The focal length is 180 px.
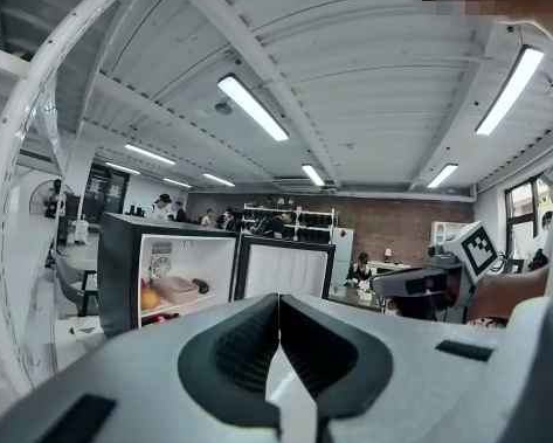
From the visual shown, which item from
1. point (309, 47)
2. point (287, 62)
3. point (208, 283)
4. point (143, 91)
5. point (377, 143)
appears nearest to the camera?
point (208, 283)

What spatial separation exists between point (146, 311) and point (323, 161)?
11.434 ft

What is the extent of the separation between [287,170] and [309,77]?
3112 mm

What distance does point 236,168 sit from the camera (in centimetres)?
464.6

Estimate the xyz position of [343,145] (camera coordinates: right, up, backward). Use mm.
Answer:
(1196, 1347, -2874)

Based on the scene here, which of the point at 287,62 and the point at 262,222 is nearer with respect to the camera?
the point at 287,62

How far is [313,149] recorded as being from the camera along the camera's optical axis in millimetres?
2804

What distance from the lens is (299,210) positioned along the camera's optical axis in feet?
15.615

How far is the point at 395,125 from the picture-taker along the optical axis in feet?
6.546

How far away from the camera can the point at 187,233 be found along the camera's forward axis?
0.494 meters

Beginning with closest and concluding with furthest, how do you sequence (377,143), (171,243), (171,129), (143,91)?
(171,243), (143,91), (377,143), (171,129)

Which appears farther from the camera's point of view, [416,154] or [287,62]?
[416,154]

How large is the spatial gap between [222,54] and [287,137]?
1.280 m

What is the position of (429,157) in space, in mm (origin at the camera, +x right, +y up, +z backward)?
(2624, 1055, -2342)

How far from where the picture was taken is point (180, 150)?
12.526 ft

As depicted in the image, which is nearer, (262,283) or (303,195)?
(262,283)

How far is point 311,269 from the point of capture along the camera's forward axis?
751 mm

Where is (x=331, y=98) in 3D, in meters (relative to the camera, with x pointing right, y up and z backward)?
(0.668, 1.469, -1.791)

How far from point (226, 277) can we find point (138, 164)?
5473mm

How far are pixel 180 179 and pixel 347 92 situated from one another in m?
4.846

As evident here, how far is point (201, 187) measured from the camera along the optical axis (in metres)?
5.277

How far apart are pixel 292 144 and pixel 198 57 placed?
2137 mm

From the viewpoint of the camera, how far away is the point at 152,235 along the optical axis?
39.0 cm
